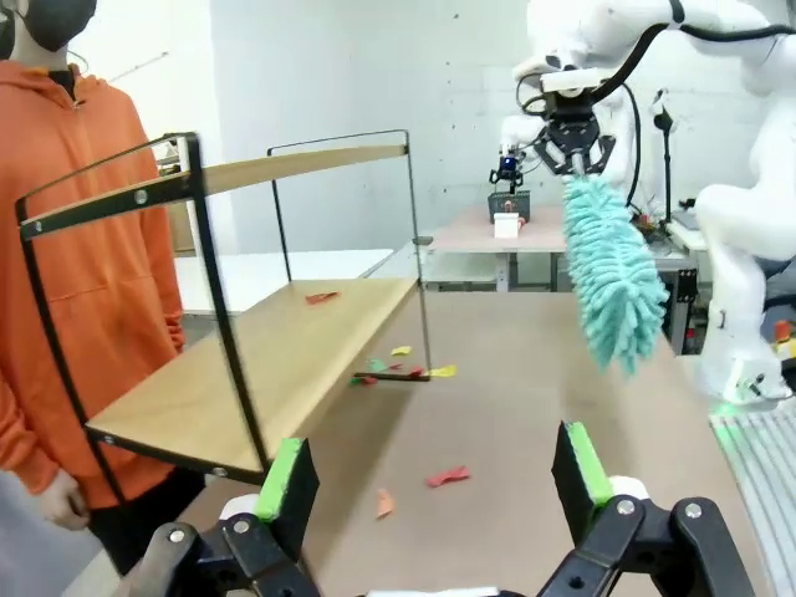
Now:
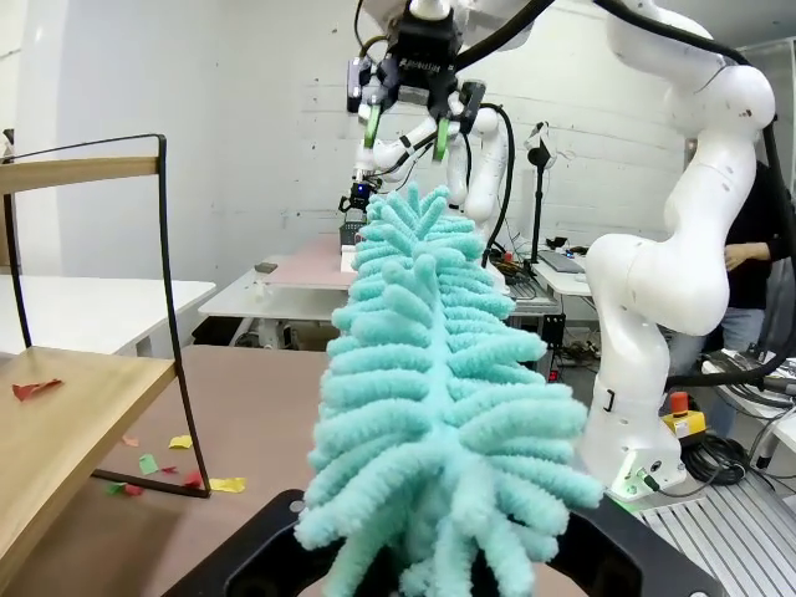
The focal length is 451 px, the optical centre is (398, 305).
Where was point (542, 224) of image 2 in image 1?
[673, 186]
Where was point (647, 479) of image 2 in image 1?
[751, 387]
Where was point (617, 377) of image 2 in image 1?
[726, 299]
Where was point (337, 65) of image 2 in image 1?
[466, 47]
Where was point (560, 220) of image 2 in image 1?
[688, 182]
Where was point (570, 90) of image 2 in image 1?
[685, 54]
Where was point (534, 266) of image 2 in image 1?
[668, 226]
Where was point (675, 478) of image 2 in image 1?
[777, 391]
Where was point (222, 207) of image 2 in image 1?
[372, 188]
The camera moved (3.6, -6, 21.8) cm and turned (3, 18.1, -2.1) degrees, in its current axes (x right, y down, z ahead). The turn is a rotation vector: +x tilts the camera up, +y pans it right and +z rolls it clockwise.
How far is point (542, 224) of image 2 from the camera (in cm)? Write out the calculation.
Match in image 1: (673, 186)
Lens distortion: too large to triangulate
Depth by eye ≈ 322.5 cm
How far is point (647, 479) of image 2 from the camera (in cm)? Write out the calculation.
Match in image 1: (751, 387)
Lens distortion: too large to triangulate
Depth by eye ≈ 58.4 cm
